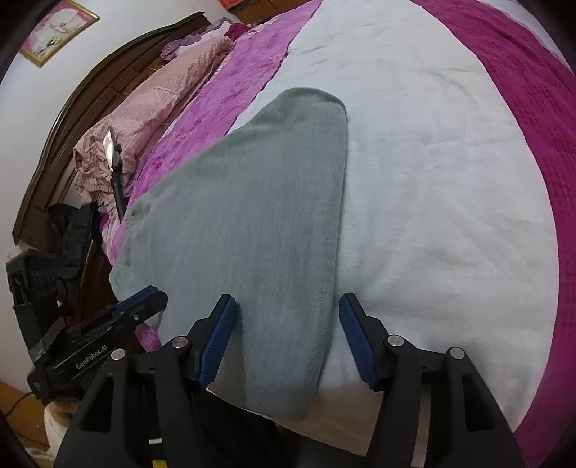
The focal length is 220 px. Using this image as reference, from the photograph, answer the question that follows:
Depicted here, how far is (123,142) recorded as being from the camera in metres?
0.45

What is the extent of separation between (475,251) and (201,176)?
0.21m

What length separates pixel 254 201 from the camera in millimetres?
142

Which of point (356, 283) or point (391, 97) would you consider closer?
point (356, 283)

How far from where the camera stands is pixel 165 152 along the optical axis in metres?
0.44

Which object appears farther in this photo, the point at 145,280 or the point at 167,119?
the point at 167,119

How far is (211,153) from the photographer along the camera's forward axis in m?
0.18

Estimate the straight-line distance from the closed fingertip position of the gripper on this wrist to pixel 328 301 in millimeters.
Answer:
36

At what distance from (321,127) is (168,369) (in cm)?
15.3

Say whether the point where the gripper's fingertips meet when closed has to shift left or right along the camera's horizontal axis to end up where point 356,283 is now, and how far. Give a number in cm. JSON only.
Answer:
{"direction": "right", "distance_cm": 3.0}

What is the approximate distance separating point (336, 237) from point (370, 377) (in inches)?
2.67

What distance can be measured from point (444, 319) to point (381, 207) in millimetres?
62

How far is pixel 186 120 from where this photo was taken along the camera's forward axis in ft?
1.52

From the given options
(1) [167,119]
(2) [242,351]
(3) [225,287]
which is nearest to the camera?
(2) [242,351]

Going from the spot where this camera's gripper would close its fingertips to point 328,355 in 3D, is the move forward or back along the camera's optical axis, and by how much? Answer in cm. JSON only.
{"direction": "back", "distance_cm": 3.9}

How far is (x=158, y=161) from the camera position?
43.9 cm

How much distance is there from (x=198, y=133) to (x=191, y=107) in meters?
0.30

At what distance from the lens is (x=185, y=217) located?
0.18 metres

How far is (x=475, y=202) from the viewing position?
0.07m

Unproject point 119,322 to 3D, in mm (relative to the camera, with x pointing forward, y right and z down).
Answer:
(132, -136, 64)

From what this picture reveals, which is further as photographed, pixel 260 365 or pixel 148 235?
pixel 148 235

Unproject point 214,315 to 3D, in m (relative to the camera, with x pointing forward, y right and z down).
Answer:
(0.095, -0.034, 0.034)

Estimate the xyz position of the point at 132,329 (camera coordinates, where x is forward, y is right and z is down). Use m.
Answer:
(0.143, -0.131, 0.074)

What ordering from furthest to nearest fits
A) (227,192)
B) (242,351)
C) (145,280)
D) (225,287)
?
(145,280) → (227,192) → (225,287) → (242,351)

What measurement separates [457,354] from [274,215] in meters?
0.12

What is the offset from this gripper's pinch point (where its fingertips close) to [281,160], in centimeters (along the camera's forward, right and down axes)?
(1.2, -0.6, -9.1)

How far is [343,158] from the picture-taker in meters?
0.12
